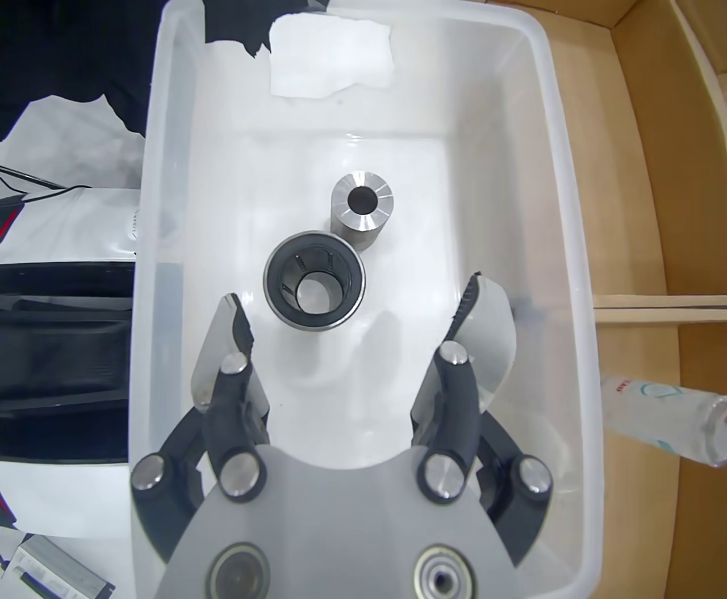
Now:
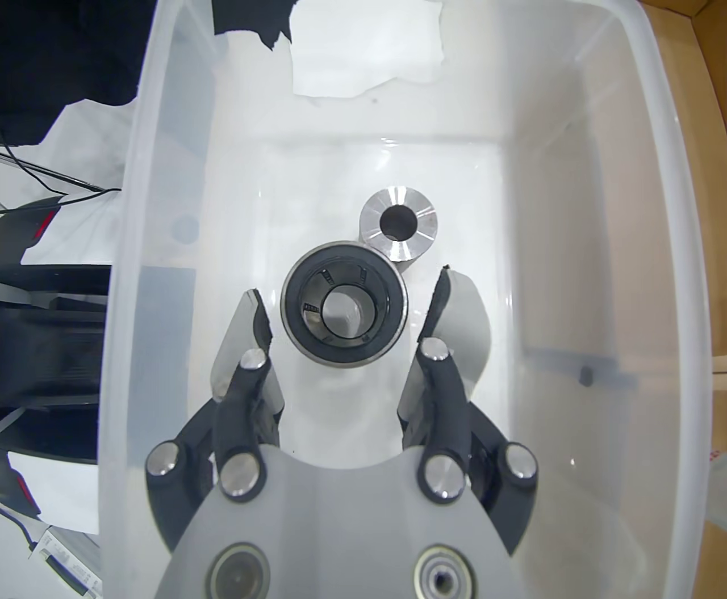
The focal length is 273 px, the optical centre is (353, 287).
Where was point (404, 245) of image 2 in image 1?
[368, 217]
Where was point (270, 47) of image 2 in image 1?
[253, 56]
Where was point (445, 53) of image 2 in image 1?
[395, 64]
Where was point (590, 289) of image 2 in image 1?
[511, 247]
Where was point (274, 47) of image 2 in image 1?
[256, 55]
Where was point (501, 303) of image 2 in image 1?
[451, 270]
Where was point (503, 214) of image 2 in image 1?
[450, 197]
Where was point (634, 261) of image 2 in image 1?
[537, 220]
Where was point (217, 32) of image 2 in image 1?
[207, 41]
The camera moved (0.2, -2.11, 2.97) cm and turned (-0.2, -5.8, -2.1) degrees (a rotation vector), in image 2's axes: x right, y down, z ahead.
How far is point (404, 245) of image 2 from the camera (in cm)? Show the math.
In image 1: (368, 217)
Lens distortion: small
With the camera's turn undone = (368, 217) rotated by (0.2, 5.8, 2.1) degrees = (399, 216)
Shift in y = 216 - 245 = -29 px
Pixels from centre = 216 - 287 = -71 px
Depth = (focal length * move down - pixels from centre * move ahead) / shift = (273 * (-2.11) - (-71) * 2.97) / (-29) = (-576.03 - (-210.87)) / (-29) = -365.16 / (-29) = 12.6 cm
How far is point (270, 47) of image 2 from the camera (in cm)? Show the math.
In image 1: (253, 56)
Lens distortion: too large to triangulate
Depth ≈ 12.3 cm
